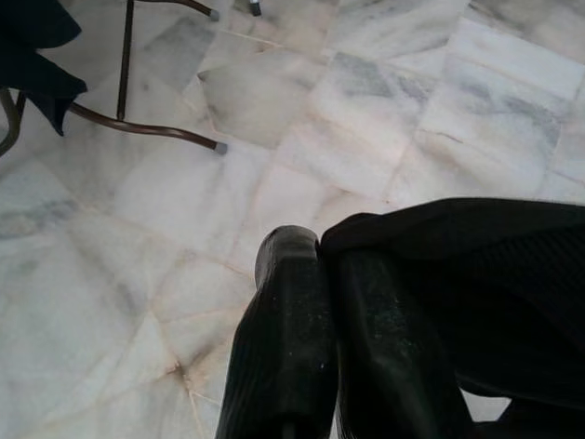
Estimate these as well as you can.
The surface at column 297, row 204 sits 0.80 m from the camera.
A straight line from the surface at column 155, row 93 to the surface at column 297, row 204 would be 0.50 m long.
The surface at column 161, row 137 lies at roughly 0.92 m from the camera.
